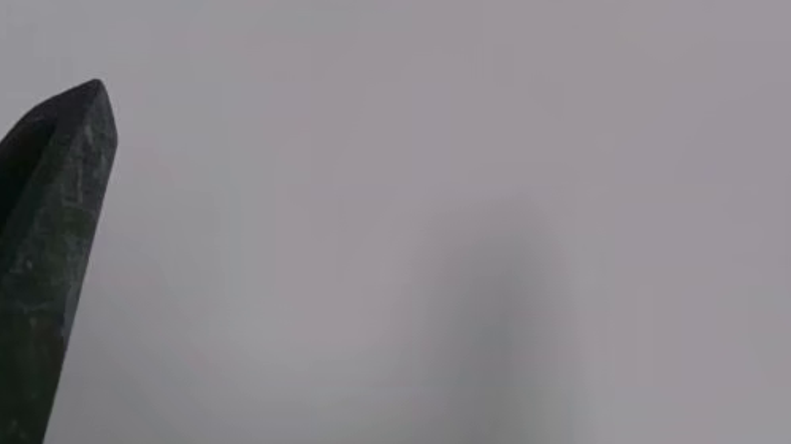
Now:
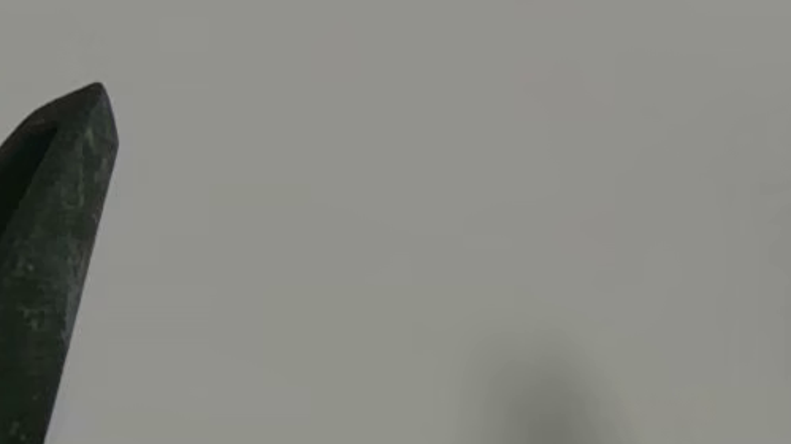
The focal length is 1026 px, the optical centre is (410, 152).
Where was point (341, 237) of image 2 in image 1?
[426, 257]
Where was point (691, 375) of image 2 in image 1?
[761, 420]
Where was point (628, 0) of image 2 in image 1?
out of view
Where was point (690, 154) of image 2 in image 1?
[771, 164]
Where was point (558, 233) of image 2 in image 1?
[637, 258]
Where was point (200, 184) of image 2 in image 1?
[285, 192]
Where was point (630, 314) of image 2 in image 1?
[705, 353]
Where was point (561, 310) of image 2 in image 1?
[640, 345]
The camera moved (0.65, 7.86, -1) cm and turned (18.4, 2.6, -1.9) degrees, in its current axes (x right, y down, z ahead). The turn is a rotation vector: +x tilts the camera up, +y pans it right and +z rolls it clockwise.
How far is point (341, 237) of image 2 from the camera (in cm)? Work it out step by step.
Match in image 1: (426, 257)
Lens distortion: small
With the camera's turn undone = (426, 257) rotated by (-18.4, -2.6, 1.9) degrees = (369, 614)
Shift in y = 614 - 237 = 377 px
Pixels from centre = 614 - 152 = 462 px
Depth = (focal length · move down - pixels from centre · move ahead) / shift = (1026 · 7.86 - 462 · (-1)) / 377 = (8064.36 - (-462)) / 377 = 8526.36 / 377 = 22.6 cm
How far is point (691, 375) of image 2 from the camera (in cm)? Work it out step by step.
Match in image 1: (761, 420)
Lens distortion: small
With the camera's turn undone = (761, 420) rotated by (-18.4, -2.6, 1.9) degrees = (743, 825)
Shift in y = 825 - 375 = 450 px
Pixels from centre = 825 - 152 = 673 px
Depth = (focal length · move down - pixels from centre · move ahead) / shift = (1026 · 7.86 - 673 · (-1)) / 450 = (8064.36 - (-673)) / 450 = 8737.36 / 450 = 19.4 cm
